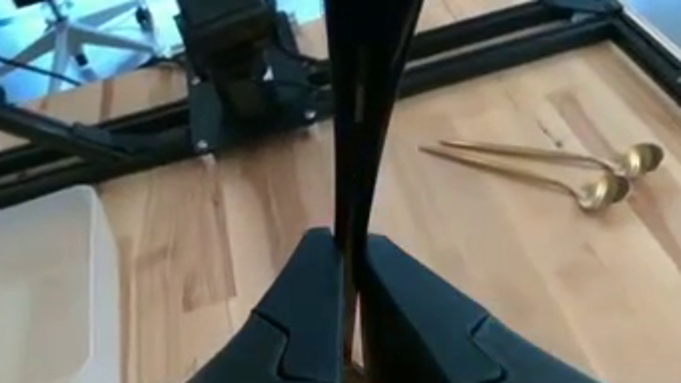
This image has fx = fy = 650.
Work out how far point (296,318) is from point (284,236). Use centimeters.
47.5

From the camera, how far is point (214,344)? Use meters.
0.485

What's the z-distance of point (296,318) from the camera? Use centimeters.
7.4

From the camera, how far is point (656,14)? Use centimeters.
204.3

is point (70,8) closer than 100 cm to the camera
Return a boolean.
False

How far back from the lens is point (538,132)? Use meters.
0.580

